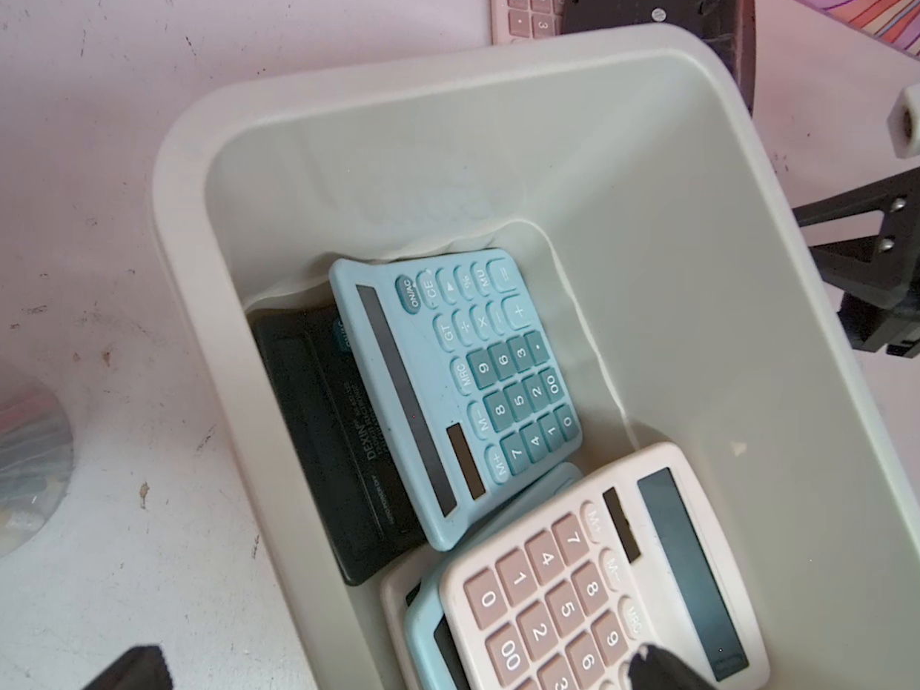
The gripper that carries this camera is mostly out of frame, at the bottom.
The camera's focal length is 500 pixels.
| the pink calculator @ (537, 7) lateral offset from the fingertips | right 10cm |
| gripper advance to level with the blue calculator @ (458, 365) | 15cm |
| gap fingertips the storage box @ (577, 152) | 21cm |
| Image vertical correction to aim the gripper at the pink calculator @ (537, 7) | up |
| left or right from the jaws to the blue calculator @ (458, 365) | right |
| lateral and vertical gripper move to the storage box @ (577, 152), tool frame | right 8cm, then up 8cm |
